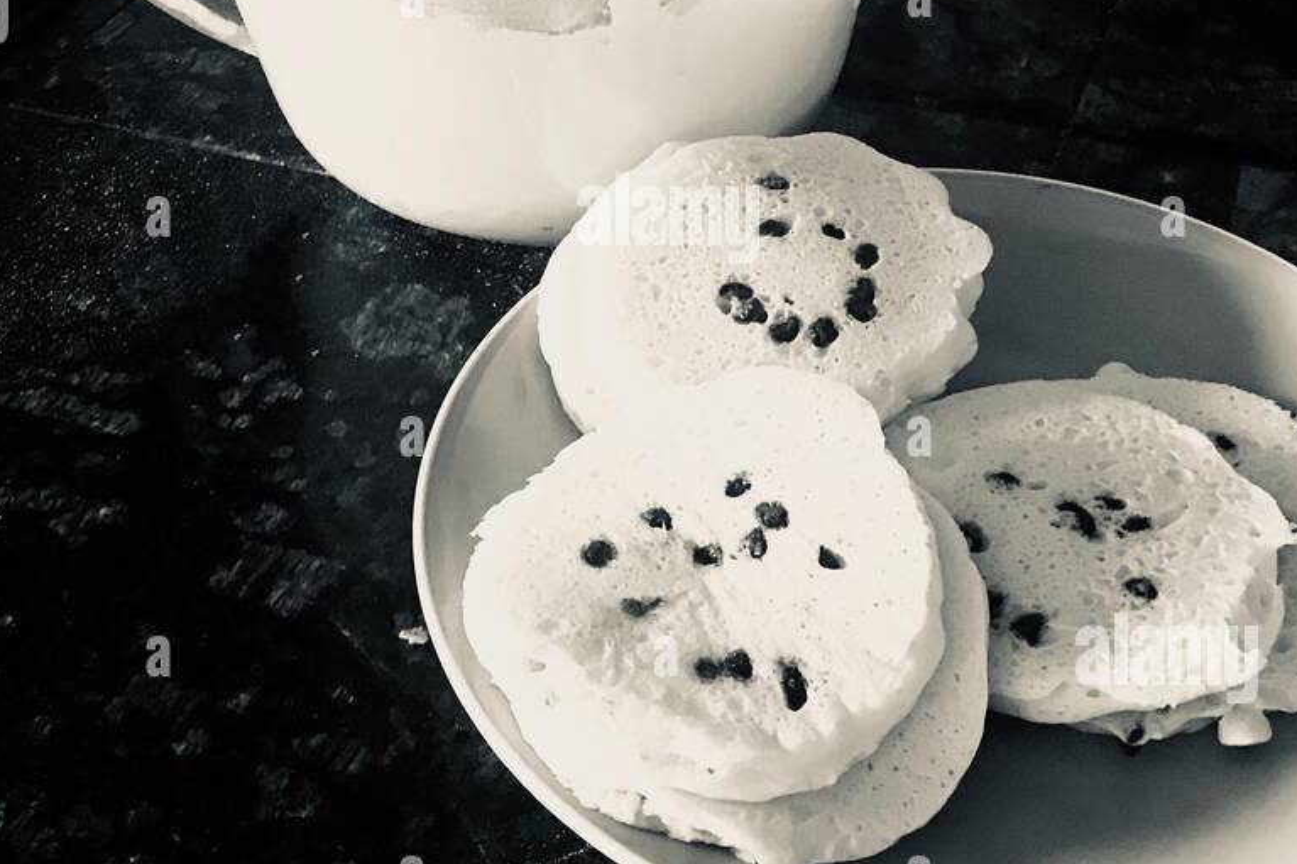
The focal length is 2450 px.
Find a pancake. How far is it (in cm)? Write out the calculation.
Location: (712, 590)
Edge pixels: (477, 651), (934, 538)
Size in the image = √((934 − 477)² + (651 − 538)²) = 471 px
Physical size ≈ 9.4 cm
Distance = focal length × physical size ÷ size in the image = 2450 × 9.4 ÷ 471 = 48.9 cm
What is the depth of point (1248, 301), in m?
0.57
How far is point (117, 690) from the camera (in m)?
0.55
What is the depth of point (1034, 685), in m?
0.49
